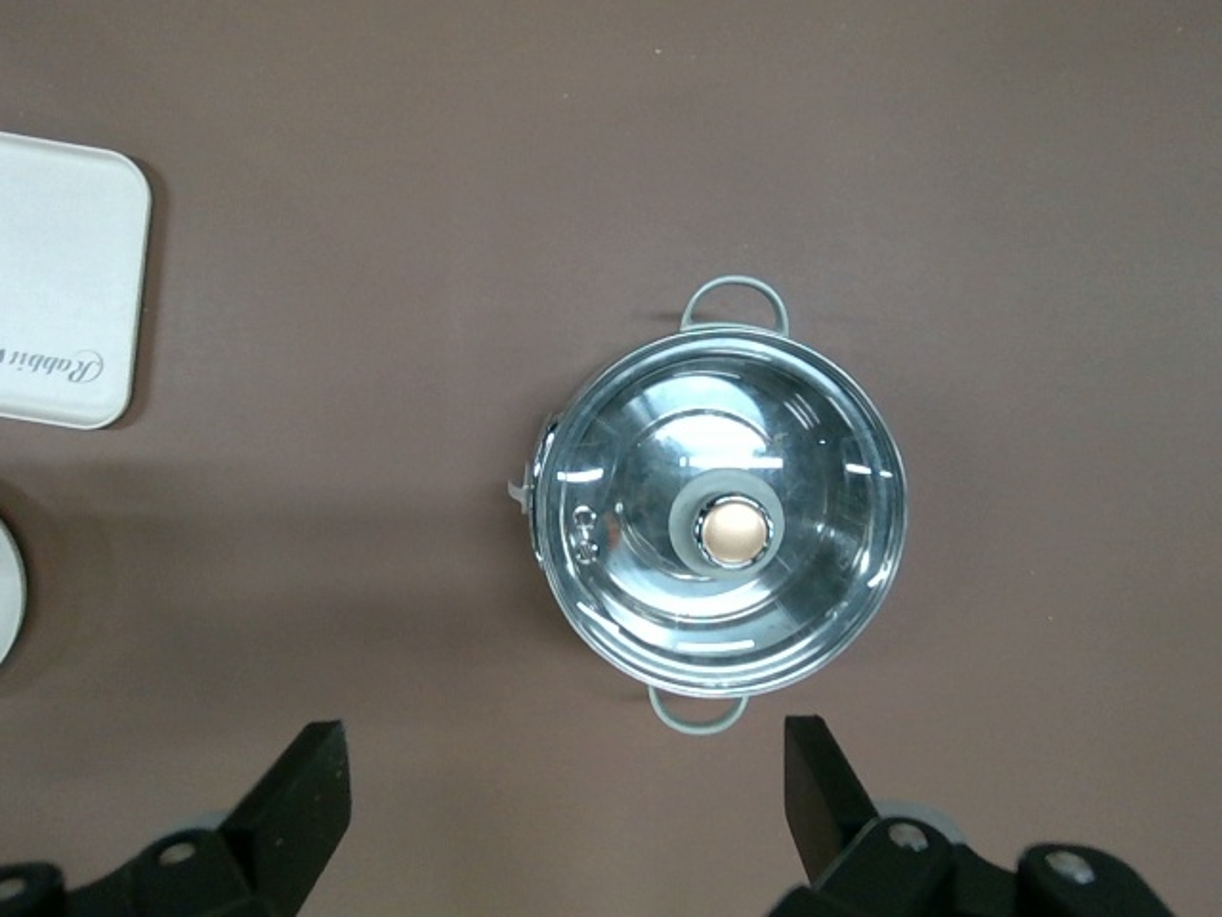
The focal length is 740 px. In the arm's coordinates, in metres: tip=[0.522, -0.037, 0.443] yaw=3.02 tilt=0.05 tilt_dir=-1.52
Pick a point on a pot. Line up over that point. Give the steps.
Pot: pixel (711, 497)
Going straight down, the gripper lands at: (601, 501)
Error right in the picture ~ 0.072 m
Error up in the picture ~ 0.015 m
Picture right, in the arm's axes = (cos(yaw), sin(yaw)) = (cos(3.02), sin(3.02)) = (-0.993, 0.121)
Picture up, in the arm's axes = (-sin(yaw), cos(yaw)) = (-0.121, -0.993)
Move = error right * picture right + error up * picture up = 0.072 * (-0.993, 0.121) + 0.015 * (-0.121, -0.993) = (-0.073, -0.006) m
Target = tip + move = (0.522, -0.037) + (-0.073, -0.006) = (0.449, -0.043) m
Distance to move = sqrt((-0.073)**2 + (-0.006)**2) = 0.073 m
Lined up to begin with (within 0.02 m)? 0.073 >= 0.02, so no
